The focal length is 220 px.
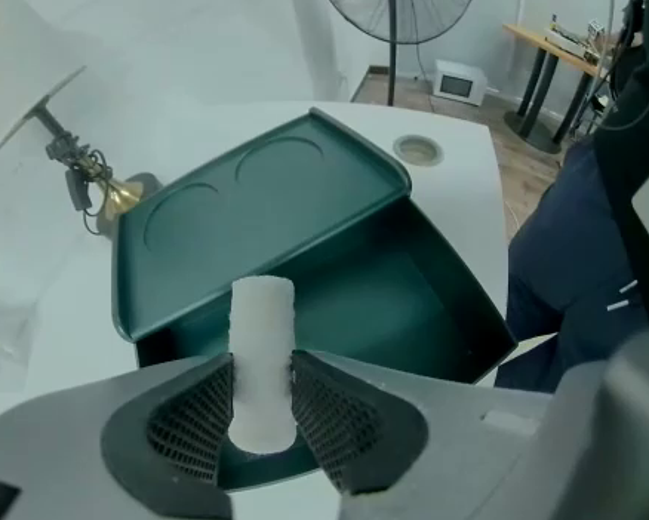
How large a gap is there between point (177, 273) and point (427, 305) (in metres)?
0.21

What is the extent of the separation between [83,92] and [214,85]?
339 millimetres

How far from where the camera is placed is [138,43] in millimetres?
213

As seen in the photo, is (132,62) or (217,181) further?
(132,62)

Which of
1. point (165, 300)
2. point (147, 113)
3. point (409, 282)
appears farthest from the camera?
point (147, 113)

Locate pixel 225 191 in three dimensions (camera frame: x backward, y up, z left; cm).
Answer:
(-18.0, 6.1, 8.7)

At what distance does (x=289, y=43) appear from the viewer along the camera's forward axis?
2.142 ft

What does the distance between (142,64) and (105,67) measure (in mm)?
82

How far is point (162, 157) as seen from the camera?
32.9 cm

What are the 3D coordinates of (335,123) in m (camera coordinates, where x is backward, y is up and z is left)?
(-0.193, 0.128, -0.016)

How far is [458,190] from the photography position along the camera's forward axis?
0.830 ft

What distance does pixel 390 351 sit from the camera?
18.6cm

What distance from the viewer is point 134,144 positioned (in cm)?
30.4

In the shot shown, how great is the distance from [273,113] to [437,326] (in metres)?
0.42

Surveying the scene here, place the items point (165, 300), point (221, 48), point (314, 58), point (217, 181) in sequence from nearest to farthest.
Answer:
1. point (165, 300)
2. point (217, 181)
3. point (221, 48)
4. point (314, 58)

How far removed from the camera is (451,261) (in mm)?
160

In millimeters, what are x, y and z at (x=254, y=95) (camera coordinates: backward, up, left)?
(-591, 540, 205)

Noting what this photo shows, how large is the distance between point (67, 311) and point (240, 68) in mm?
747

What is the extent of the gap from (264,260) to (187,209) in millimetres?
98

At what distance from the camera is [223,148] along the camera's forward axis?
0.32 m

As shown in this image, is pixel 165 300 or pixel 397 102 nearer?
pixel 165 300

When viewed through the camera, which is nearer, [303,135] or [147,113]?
[303,135]

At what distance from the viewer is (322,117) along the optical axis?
0.20 metres
